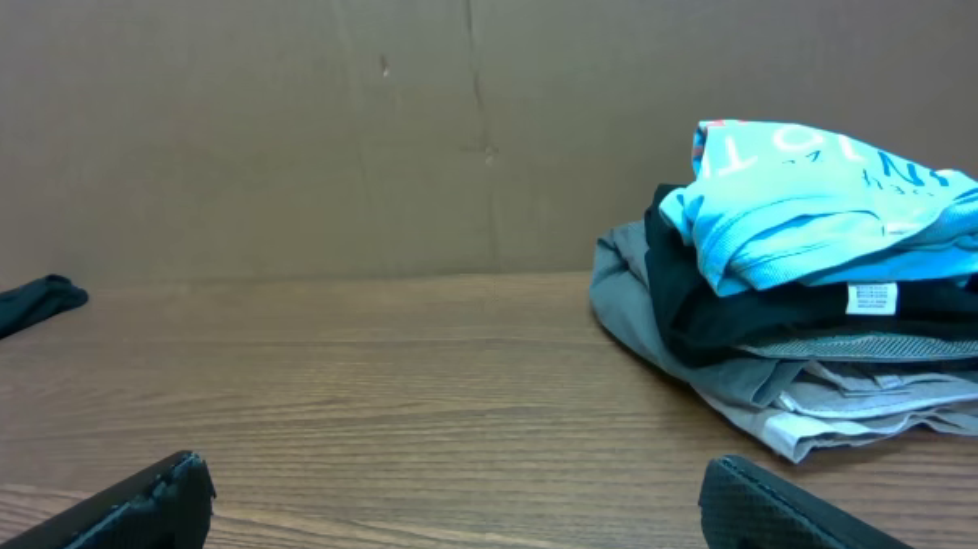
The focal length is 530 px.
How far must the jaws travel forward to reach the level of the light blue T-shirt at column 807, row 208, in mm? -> 243
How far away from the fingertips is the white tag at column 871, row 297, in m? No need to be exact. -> 0.32
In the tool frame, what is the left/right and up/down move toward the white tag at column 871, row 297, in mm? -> 238 right, 57 down
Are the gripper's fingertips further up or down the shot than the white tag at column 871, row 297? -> down
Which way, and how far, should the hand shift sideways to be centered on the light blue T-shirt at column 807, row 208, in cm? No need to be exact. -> 22 right
